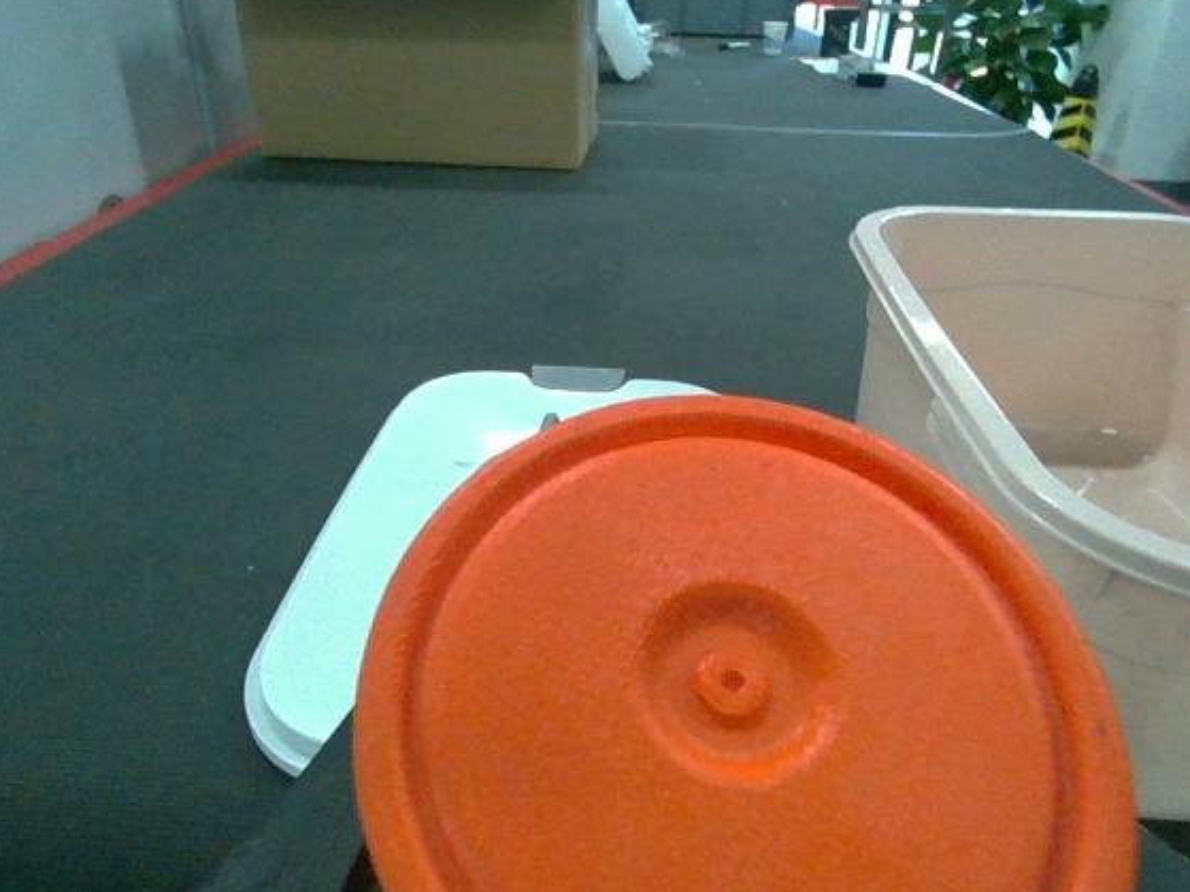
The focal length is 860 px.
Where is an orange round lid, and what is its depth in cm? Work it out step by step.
Position in the image: (712, 673)
Endpoints: (362, 669), (1097, 669)
Apparent size = 1097 - 362 = 735 px
Actual size ≈ 5.5 cm
Distance from the camera = focal length · actual size / apparent size = 860 · 5.5 / 735 = 6.4 cm
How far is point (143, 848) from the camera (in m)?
0.325
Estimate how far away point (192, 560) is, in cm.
45.4
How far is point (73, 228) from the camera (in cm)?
96.1
